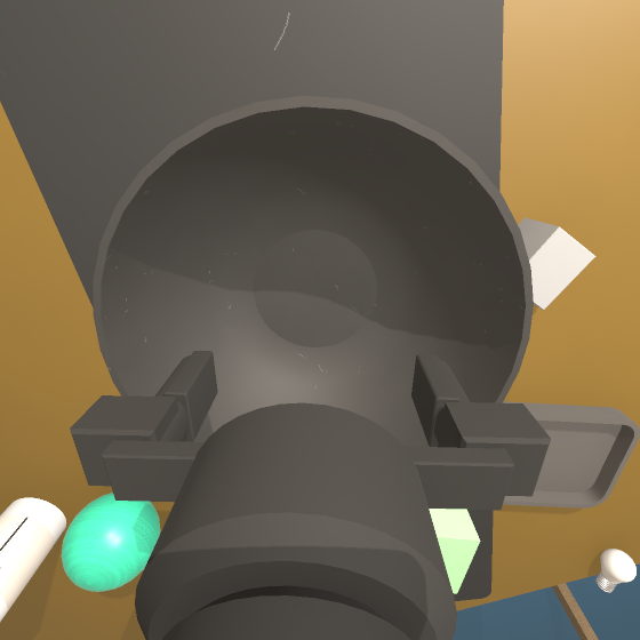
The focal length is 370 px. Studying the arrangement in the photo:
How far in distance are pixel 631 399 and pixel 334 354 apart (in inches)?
7.93

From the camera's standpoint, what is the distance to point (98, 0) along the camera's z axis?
6.28 inches

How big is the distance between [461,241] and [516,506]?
0.233 m

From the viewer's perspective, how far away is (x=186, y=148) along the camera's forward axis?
122mm

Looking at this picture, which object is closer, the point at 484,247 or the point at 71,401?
the point at 484,247

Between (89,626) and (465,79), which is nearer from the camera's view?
(465,79)

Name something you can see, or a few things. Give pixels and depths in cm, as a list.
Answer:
- bulb [615,569]: 28.4 cm
- tray [580,455]: 25.7 cm
- bowl [313,264]: 20.2 cm
- block [551,258]: 17.3 cm
- ball [110,543]: 22.8 cm

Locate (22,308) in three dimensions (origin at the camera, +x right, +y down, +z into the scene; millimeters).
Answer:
(-176, -7, 217)

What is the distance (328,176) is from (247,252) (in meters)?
0.059

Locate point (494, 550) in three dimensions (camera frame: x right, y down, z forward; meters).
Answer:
(0.144, 0.190, 0.302)

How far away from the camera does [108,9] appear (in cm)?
16.1

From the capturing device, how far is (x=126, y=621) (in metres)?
0.341

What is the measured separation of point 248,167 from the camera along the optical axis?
0.509 ft

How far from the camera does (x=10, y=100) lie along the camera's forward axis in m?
0.174

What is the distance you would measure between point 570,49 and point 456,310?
0.128 metres

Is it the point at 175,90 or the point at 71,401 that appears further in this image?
the point at 71,401

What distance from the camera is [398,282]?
203 mm

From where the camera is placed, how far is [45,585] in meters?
0.320
